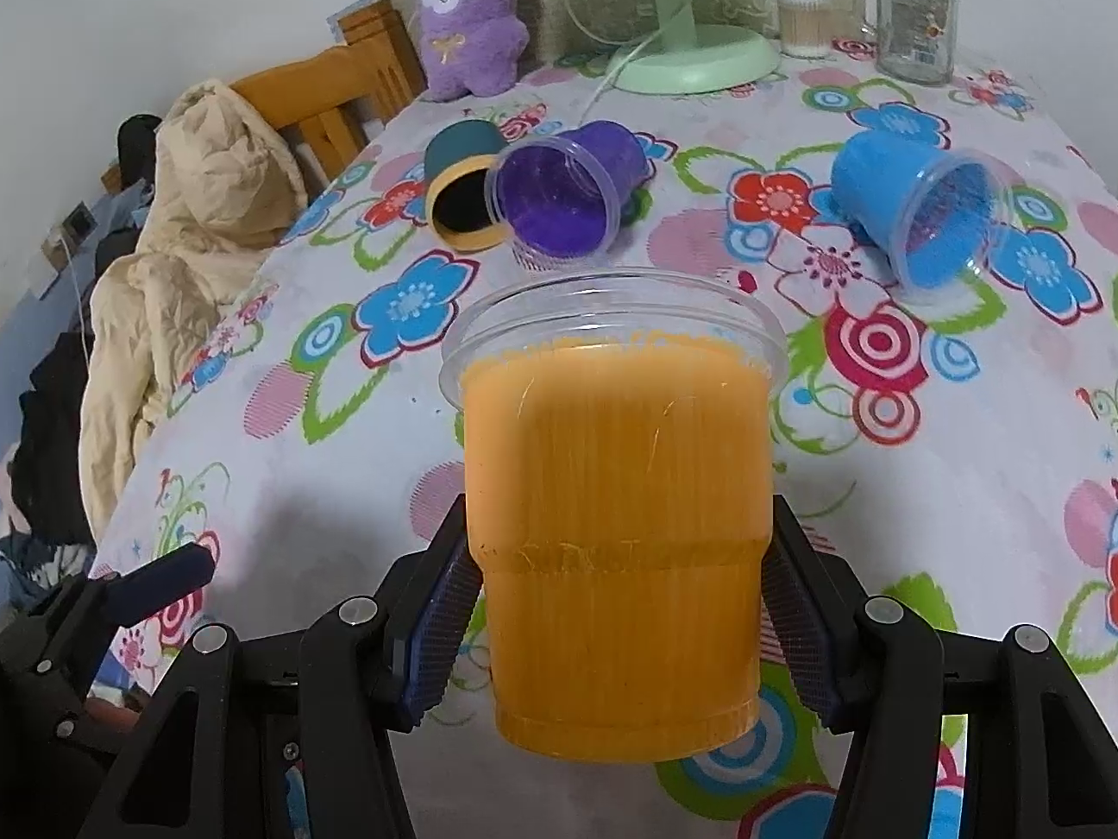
**Turned a quarter turn counterclockwise, would the purple plush toy sit above the blue cup near <904, 186> in the picture?**
No

**Compared with the blue cup near <904, 186>, which side edge of the frame is the purple plush toy closer to, right or left?**
Left

**Suppose you list the objects from nearest to farthest relative to the camera. Is the blue cup near <904, 186> listed later than the purple plush toy?**
No

